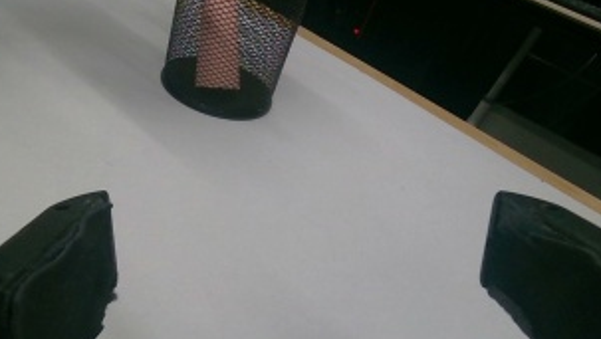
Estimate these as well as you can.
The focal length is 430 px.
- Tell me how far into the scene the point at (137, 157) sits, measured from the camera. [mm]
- 225 mm.
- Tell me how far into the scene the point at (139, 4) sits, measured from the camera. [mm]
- 405 mm.
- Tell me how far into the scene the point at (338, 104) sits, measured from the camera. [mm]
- 377 mm.
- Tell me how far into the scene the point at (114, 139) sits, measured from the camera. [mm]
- 230 mm.
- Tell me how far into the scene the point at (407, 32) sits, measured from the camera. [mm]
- 1751 mm.
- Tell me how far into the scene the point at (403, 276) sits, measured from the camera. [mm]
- 225 mm.
